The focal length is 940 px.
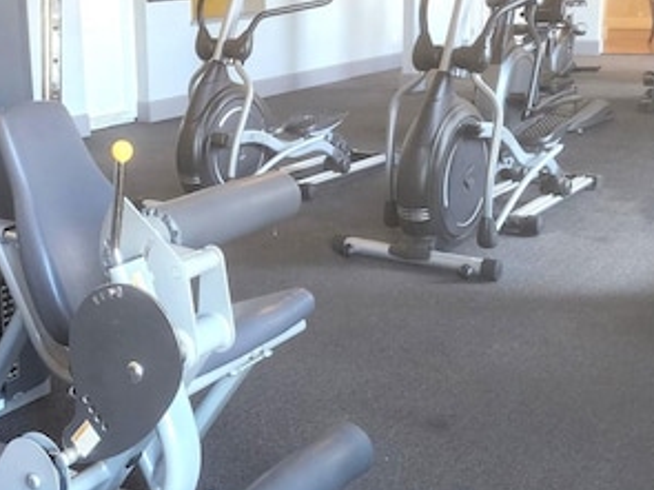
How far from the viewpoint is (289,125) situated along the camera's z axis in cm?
532

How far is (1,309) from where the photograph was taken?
251cm

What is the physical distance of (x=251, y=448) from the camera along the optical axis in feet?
8.38

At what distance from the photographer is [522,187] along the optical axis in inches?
186

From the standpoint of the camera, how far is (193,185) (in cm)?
483

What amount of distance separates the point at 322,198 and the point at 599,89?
15.9 ft

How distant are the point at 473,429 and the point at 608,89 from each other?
707 cm

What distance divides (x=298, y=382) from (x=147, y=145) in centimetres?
395

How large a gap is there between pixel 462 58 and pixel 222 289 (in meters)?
2.55

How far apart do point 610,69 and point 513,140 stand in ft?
21.3

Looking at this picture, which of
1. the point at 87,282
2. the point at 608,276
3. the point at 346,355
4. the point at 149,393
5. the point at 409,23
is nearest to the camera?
the point at 149,393

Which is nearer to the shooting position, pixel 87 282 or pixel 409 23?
pixel 87 282

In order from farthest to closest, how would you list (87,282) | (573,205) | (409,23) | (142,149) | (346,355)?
(409,23)
(142,149)
(573,205)
(346,355)
(87,282)

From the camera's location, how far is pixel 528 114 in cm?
655

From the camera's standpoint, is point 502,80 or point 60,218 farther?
point 502,80

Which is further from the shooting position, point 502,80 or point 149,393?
point 502,80

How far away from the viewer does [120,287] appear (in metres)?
1.45

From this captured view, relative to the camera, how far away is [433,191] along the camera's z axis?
390 cm

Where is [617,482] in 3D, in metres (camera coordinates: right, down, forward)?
(0.70, 0.58, 2.48)

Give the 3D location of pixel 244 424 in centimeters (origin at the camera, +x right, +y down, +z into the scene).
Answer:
(-24, 51, 268)

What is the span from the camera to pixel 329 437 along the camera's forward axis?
2276mm

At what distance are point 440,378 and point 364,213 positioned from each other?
6.51 feet

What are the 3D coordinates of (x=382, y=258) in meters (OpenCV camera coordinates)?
(0.23, 0.05, 4.13)
